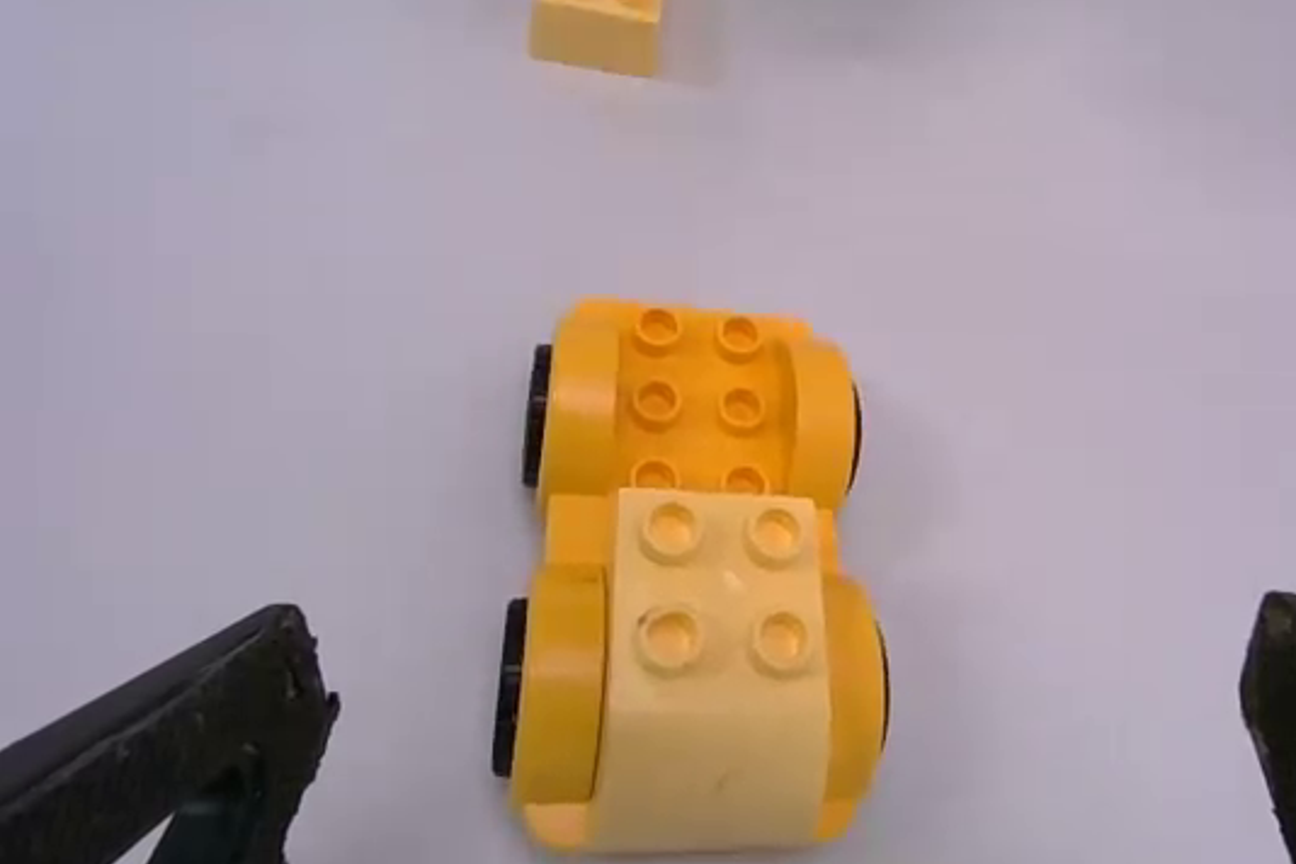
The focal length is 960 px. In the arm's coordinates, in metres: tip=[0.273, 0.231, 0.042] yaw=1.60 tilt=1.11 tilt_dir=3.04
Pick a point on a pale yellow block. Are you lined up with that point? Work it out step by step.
Pale yellow block: at (712, 765)
Spot straight below the gripper: (698, 753)
Offset right in the picture ≈ 0.003 m
Offset up in the picture ≈ -0.001 m
Picture right, in the arm's axes = (cos(yaw), sin(yaw)) = (cos(1.60), sin(1.60)) = (-0.029, 1.000)
Picture up, in the arm's axes = (-sin(yaw), cos(yaw)) = (-1.000, -0.029)
Move = offset right × picture right + offset up × picture up = 0.003 × (-0.029, 1.000) + (-0.001) × (-1.000, -0.029) = (0.001, 0.003) m
Goal = tip + move = (0.273, 0.231) + (0.001, 0.003) = (0.274, 0.234) m
Length of the move = √(0.001² + 0.003²) = 0.003 m
Lined up (within 0.02 m)? 0.003 < 0.02, so yes
